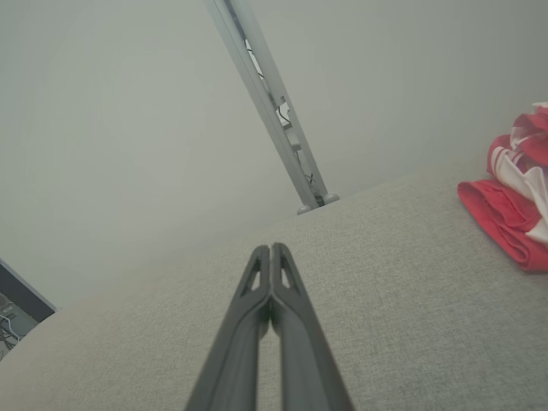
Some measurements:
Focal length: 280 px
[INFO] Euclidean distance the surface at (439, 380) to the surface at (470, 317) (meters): 0.048
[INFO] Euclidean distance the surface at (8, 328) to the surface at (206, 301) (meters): 1.385
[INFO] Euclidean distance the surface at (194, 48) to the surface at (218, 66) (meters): 0.061
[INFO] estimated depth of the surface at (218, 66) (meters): 0.590
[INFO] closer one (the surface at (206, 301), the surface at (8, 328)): surface at (206, 301)
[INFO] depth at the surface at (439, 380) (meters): 0.161
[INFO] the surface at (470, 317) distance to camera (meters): 0.183
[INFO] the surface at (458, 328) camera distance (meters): 0.180
